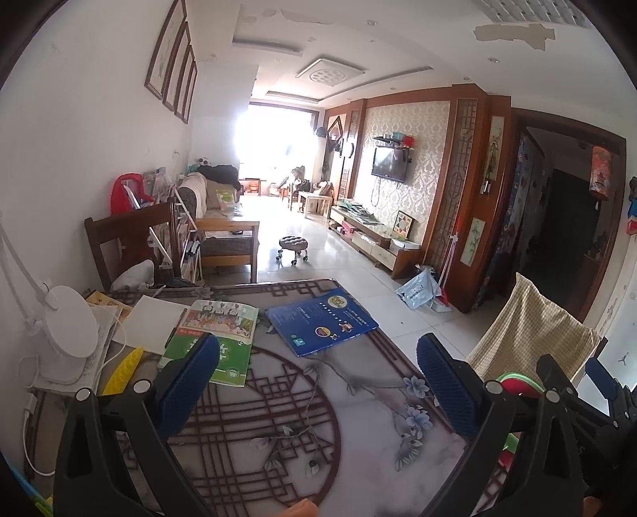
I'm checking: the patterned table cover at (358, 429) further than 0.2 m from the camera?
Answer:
yes
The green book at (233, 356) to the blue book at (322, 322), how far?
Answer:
Roughly 0.25 m in a straight line.
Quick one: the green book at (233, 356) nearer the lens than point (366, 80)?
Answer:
yes
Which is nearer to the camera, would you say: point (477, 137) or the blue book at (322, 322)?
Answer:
That's the blue book at (322, 322).
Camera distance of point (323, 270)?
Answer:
Roughly 2.71 m from the viewpoint.
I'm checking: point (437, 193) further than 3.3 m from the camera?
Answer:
no
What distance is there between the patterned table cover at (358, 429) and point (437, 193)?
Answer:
My estimate is 2.63 m.
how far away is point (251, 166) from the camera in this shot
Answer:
Looks like 4.83 m.
